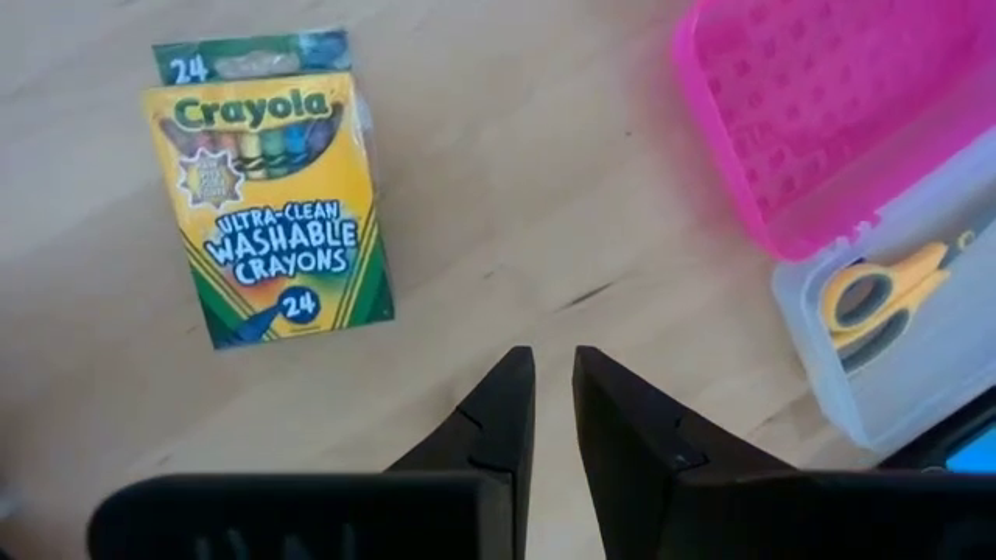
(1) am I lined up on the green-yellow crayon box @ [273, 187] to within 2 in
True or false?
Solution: False.
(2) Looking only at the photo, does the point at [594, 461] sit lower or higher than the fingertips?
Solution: In the photo, the point at [594, 461] appears lower than the fingertips.
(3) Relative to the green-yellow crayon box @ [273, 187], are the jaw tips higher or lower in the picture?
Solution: The jaw tips are lower in the picture.
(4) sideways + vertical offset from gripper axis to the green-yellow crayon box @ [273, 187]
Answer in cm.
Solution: Shift 9.4 cm left and 2.6 cm up.
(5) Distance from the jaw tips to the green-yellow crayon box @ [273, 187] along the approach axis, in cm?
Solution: About 8.8 cm, forward only.
